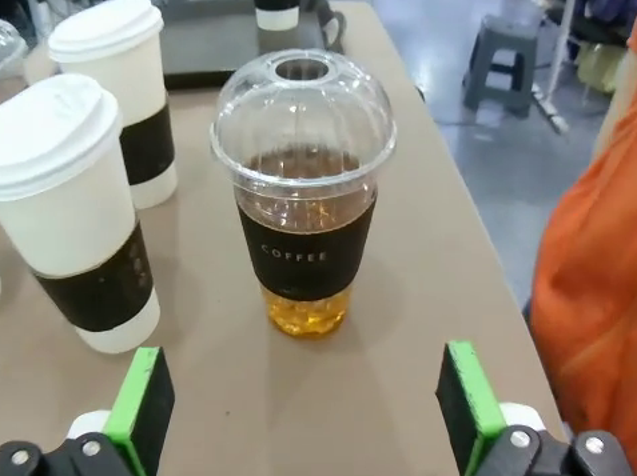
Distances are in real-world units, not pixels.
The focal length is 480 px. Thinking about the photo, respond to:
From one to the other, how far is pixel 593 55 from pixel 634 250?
99.28 inches

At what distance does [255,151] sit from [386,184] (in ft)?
0.790

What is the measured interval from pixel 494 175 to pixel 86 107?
182.9cm

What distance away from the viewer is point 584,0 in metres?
2.292

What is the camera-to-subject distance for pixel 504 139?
2016 millimetres

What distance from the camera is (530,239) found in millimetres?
1587

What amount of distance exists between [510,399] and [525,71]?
2144mm

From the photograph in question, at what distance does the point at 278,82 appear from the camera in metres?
0.201

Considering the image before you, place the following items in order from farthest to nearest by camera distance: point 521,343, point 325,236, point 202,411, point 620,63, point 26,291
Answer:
point 620,63, point 26,291, point 521,343, point 202,411, point 325,236

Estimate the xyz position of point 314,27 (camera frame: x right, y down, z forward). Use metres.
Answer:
(-0.005, -0.320, 0.689)

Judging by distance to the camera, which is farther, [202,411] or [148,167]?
[148,167]

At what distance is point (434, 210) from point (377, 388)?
0.575ft

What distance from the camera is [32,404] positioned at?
270 millimetres

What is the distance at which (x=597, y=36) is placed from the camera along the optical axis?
2.065 m

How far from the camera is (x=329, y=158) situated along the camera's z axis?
0.671ft

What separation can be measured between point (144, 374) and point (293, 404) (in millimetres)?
181

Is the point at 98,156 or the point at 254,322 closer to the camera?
the point at 98,156

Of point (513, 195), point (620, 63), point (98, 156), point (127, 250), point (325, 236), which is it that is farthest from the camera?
point (620, 63)

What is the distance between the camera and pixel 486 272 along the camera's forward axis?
1.166ft

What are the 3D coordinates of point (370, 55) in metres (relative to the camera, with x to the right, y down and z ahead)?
(0.071, -0.247, 0.621)

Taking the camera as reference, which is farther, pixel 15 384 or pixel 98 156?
pixel 15 384

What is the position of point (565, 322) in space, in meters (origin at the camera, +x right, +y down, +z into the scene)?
(0.218, 0.076, 0.385)

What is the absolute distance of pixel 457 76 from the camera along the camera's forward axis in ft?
8.010
